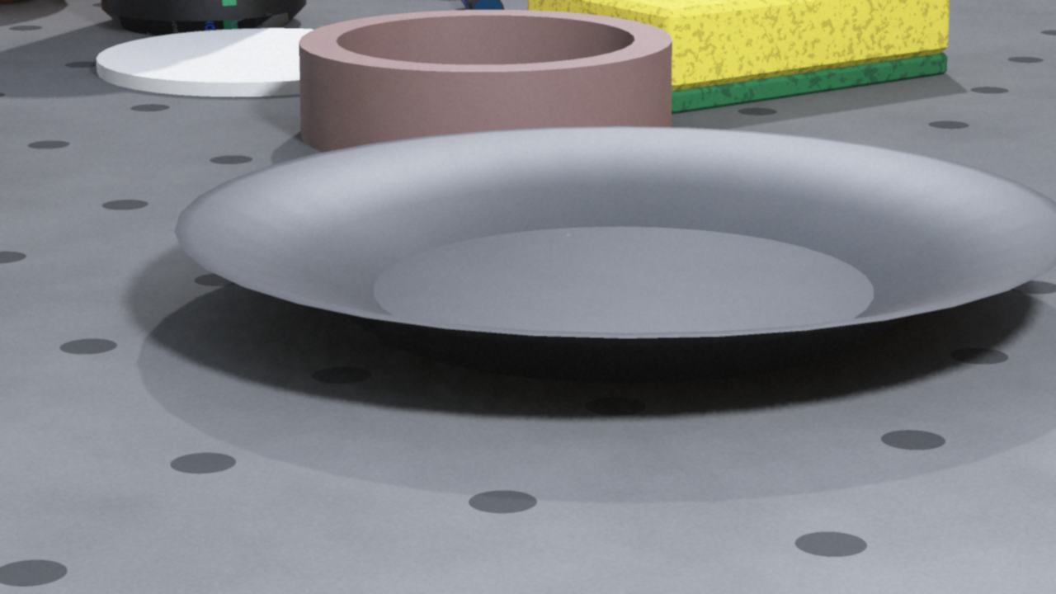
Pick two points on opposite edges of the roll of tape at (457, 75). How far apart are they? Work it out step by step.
Real size ≈ 9.3 cm
Opposite edges: (299, 87), (672, 60)
Size in the image = √((672 − 299)² + (87 − 60)²) = 374 px
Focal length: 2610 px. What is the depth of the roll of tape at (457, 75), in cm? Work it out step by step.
Depth = focal length × real size / size in the image = 2610 × 9.3 / 374 = 64.9 cm
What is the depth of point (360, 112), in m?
0.63
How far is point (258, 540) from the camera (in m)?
0.38
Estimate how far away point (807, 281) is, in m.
0.51
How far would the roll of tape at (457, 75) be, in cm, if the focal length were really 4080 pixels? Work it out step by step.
Depth = focal length × real size / size in the image = 4080 × 9.3 / 374 = 101.5 cm
